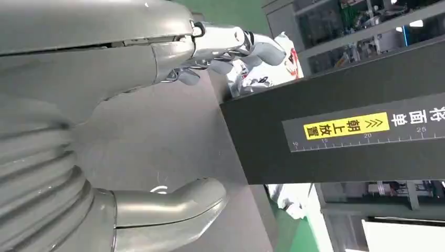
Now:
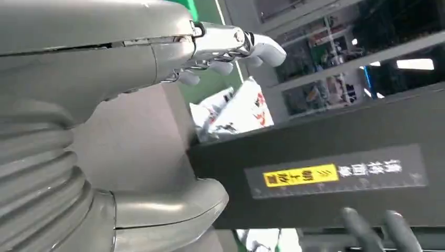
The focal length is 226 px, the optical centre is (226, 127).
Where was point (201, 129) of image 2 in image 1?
[233, 84]
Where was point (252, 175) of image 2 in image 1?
[290, 127]
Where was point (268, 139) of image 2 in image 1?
[311, 87]
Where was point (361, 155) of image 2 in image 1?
[421, 101]
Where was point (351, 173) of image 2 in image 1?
[407, 122]
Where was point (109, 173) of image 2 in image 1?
[148, 119]
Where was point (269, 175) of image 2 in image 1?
[310, 127]
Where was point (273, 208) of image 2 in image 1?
[312, 162]
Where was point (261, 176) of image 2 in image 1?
[301, 128]
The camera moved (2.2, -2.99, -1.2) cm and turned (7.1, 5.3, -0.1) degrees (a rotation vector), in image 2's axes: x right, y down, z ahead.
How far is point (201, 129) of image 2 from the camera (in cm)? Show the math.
In image 1: (233, 84)
Lens distortion: small
Corrected for the turn = (233, 84) rotated by (-7.1, -5.3, 0.1) degrees = (212, 112)
Disparity in y = 112 - 129 = -17 px
Pixels from centre = 112 - 127 = -15 px
Depth = (focal length * move down - pixels from centre * move ahead) / disparity = (226 * (-2.99) - (-15) * (-1.2)) / (-17) = (-675.74 - 18) / (-17) = -693.74 / (-17) = 40.8 cm
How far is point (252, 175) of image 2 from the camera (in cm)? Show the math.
In image 1: (290, 127)
Lens distortion: small
Corrected for the turn = (290, 127) rotated by (-7.1, -5.3, 0.1) degrees = (268, 155)
Disparity in y = 155 - 175 = -20 px
Pixels from centre = 155 - 127 = 28 px
Depth = (focal length * move down - pixels from centre * move ahead) / disparity = (226 * (-2.99) - 28 * (-1.2)) / (-20) = (-675.74 - (-33.6)) / (-20) = -642.14 / (-20) = 32.1 cm
